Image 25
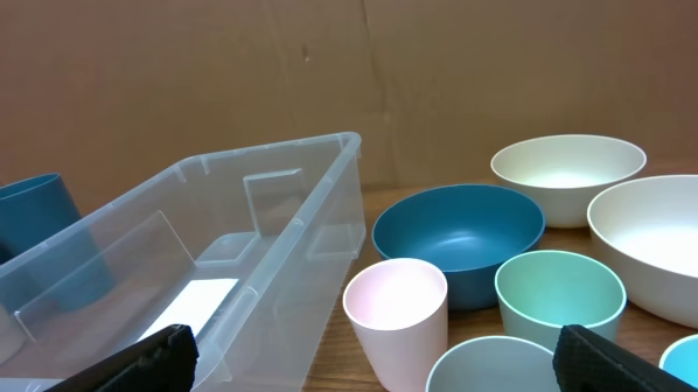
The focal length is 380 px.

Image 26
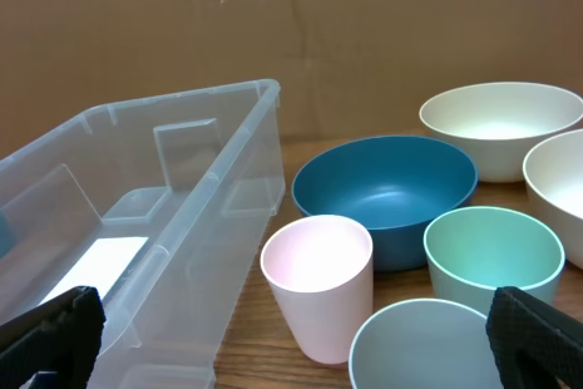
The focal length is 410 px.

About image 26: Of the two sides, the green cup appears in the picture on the right.
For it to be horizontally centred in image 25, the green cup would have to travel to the left.
